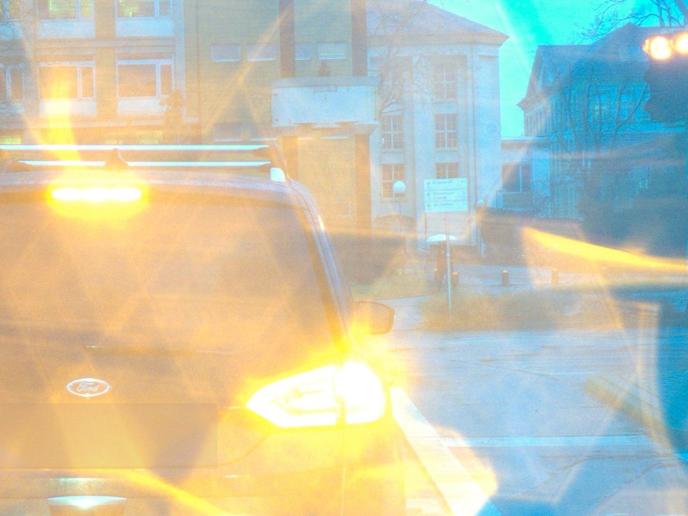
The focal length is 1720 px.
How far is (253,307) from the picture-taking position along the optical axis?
4756 mm

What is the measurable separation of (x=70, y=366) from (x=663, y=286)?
332 inches

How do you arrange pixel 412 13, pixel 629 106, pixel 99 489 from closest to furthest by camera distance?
pixel 99 489, pixel 629 106, pixel 412 13

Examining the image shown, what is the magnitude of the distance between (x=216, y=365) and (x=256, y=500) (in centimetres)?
38

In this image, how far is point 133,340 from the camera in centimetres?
471

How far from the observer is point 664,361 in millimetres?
12538

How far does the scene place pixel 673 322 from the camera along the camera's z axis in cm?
1258

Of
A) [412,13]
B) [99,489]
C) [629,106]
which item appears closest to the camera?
[99,489]

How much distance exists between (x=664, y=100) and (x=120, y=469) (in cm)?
851

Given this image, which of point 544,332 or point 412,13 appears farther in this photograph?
point 412,13

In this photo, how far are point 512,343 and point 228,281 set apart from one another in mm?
8039

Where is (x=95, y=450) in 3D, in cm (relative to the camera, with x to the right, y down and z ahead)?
(-69, 53, 473)

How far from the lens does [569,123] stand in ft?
41.7

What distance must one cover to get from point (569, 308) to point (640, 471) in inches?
50.1

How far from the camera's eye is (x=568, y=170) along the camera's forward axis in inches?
499

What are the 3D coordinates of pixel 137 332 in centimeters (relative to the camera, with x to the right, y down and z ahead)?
(-57, 21, 475)

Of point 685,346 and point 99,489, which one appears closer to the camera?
point 99,489

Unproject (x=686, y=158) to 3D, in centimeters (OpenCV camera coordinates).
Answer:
(249, -72, 1256)

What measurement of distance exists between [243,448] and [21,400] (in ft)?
2.06

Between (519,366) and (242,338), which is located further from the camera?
(519,366)

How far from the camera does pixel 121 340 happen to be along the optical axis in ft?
15.5

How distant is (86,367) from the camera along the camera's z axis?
474cm

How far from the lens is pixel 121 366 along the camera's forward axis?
4724mm
